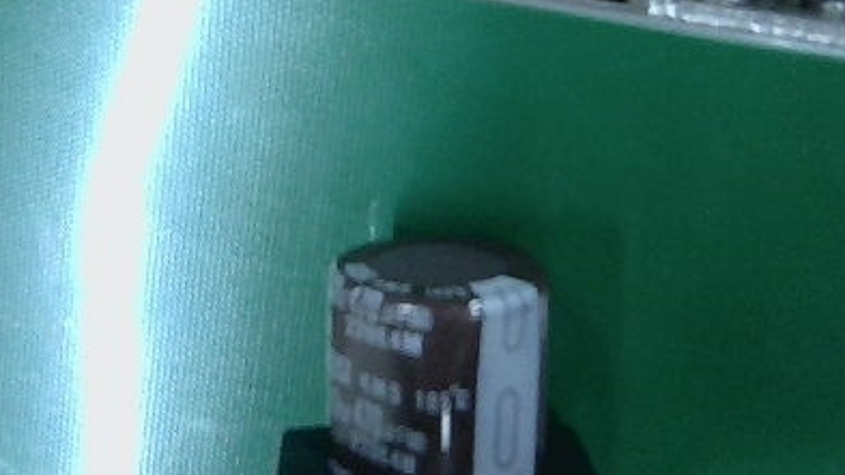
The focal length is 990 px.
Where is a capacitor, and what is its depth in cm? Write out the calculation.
Location: (437, 323)
Edge pixels: (332, 438), (538, 438)
Size in pixels = 538 - 332 = 206 px
Actual size ≈ 2.9 cm
Depth = focal length · actual size / size in pixels = 990 · 2.9 / 206 = 13.9 cm
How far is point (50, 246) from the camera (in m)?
0.166
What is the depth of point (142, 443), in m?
0.167
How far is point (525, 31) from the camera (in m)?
0.142
